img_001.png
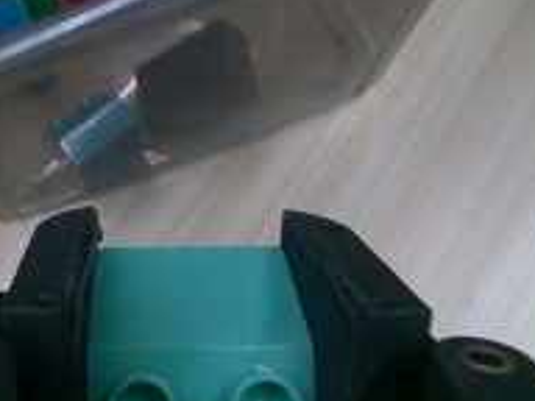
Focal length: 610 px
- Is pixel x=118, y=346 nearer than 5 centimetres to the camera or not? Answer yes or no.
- no
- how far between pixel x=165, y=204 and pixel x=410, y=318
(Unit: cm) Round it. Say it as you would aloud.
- nineteen centimetres
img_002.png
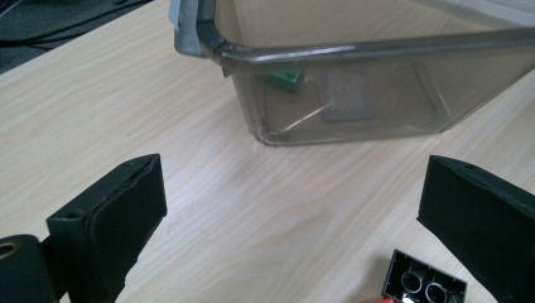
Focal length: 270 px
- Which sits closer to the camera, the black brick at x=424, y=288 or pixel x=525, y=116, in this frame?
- the black brick at x=424, y=288
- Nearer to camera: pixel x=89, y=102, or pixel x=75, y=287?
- pixel x=75, y=287
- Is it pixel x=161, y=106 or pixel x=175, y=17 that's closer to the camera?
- pixel x=175, y=17
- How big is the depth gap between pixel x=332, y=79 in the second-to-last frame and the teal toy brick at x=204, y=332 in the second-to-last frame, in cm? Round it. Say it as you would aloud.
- sixteen centimetres
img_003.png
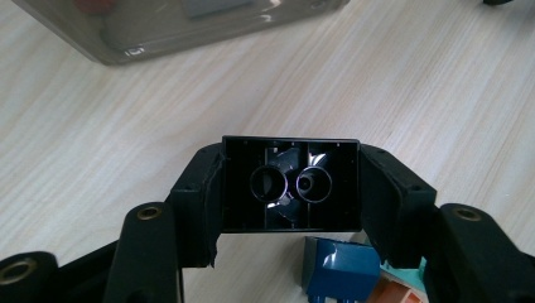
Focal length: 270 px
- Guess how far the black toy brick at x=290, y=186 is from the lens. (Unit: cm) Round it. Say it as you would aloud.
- nine centimetres
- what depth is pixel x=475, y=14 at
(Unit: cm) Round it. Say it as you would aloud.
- twenty-one centimetres
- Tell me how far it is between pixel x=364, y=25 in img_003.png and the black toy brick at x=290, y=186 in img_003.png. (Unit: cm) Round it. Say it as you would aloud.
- sixteen centimetres
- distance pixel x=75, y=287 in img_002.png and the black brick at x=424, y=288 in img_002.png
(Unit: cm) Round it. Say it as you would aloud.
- twenty centimetres
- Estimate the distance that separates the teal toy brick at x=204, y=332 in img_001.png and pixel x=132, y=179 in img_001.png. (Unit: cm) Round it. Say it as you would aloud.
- eighteen centimetres
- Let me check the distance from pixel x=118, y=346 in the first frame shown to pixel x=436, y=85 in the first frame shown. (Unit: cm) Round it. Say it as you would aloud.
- twenty-four centimetres
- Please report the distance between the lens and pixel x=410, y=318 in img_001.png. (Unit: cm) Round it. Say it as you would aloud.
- eight centimetres
